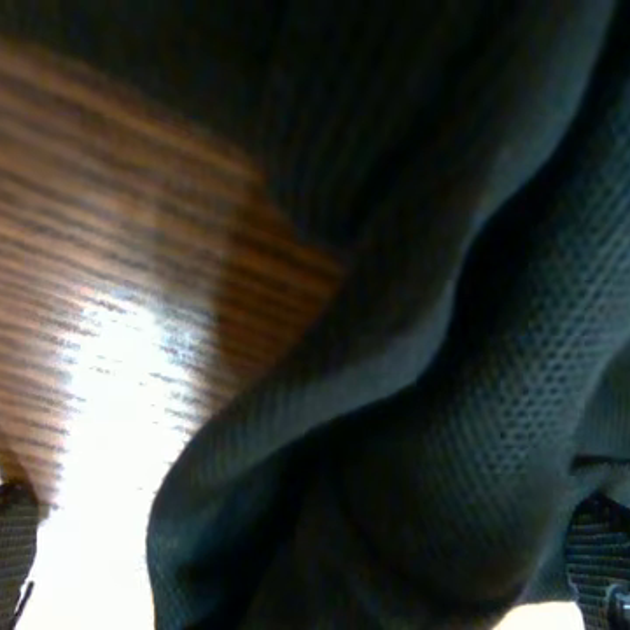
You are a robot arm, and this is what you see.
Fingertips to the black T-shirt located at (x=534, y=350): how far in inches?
Roughly 2.0 inches.
